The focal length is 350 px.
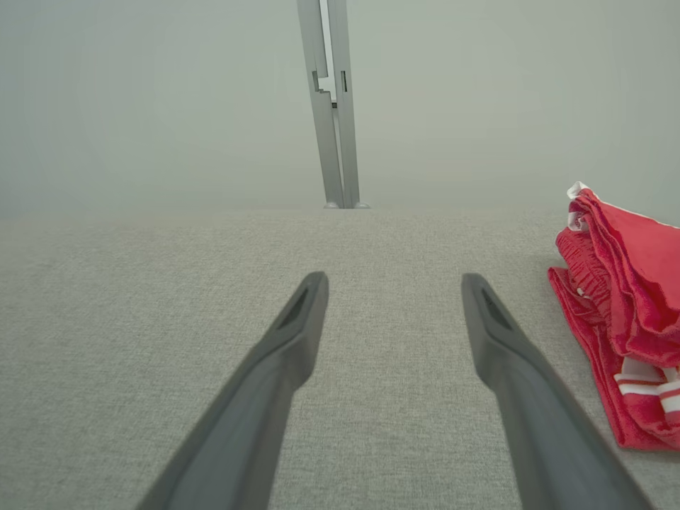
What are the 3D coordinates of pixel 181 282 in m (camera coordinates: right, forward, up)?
(-0.149, 0.349, -0.026)

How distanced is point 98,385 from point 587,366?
1.124 feet

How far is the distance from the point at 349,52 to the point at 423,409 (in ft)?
2.018

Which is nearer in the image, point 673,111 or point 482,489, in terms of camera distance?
point 482,489

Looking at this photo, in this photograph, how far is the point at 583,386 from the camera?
213 millimetres

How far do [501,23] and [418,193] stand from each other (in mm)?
334

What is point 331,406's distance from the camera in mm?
225

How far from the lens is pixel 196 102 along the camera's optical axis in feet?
2.377

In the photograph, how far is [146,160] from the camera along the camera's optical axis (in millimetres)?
818

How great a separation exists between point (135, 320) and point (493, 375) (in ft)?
1.019

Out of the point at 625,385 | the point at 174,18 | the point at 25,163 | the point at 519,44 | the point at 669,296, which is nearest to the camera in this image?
the point at 669,296

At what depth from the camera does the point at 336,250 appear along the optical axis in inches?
14.59

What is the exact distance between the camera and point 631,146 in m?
0.605

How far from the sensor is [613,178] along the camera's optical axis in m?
0.643

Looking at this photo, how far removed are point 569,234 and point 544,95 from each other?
463 millimetres

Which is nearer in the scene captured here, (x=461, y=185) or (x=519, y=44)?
(x=519, y=44)

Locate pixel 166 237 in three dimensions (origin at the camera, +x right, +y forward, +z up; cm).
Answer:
(-20.3, 43.4, 2.0)

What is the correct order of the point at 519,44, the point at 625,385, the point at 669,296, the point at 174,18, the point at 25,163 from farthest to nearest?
1. the point at 25,163
2. the point at 174,18
3. the point at 519,44
4. the point at 625,385
5. the point at 669,296

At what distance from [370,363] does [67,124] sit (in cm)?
90.4

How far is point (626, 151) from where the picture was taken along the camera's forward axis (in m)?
0.610

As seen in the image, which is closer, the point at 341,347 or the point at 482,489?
the point at 482,489

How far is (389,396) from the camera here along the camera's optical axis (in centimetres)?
22.5

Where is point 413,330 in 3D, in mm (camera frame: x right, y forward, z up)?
(57, 266, -59)
